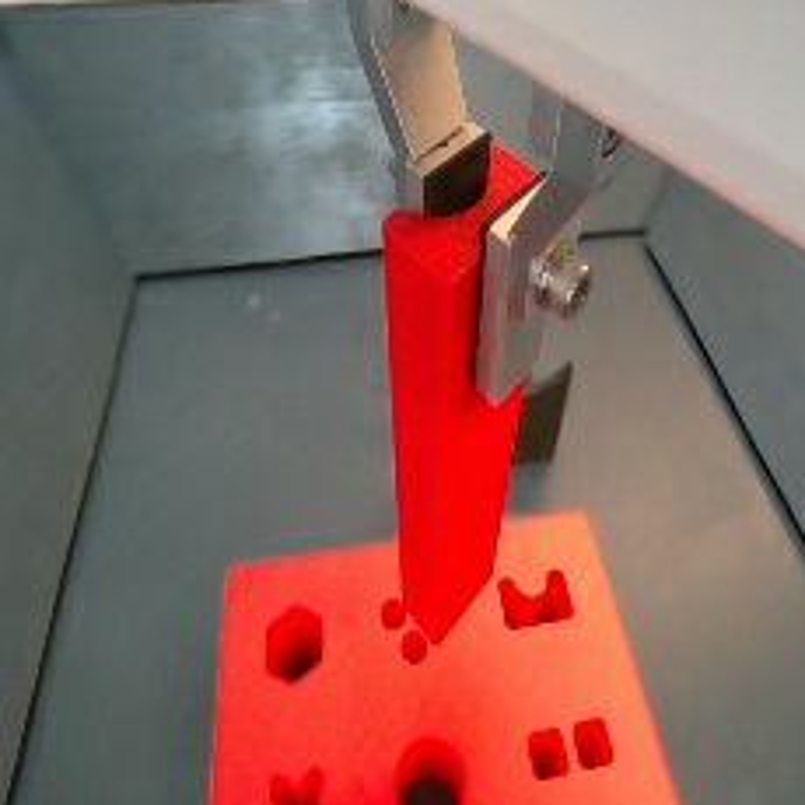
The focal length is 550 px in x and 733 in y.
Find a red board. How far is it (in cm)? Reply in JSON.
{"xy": [533, 712], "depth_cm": 29.1}
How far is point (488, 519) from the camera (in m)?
0.207
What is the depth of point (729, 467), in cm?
44.6
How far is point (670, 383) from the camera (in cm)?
49.3
